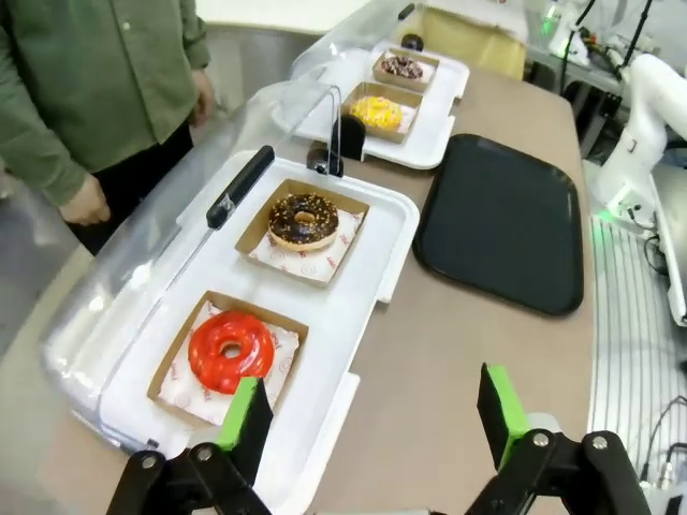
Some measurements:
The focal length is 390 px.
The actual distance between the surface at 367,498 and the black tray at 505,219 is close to 45.2 centimeters.
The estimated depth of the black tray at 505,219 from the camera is 58.0 centimeters.
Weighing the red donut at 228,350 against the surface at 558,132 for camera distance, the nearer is the red donut at 228,350.
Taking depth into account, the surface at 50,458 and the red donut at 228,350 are 26.5 centimeters apart.
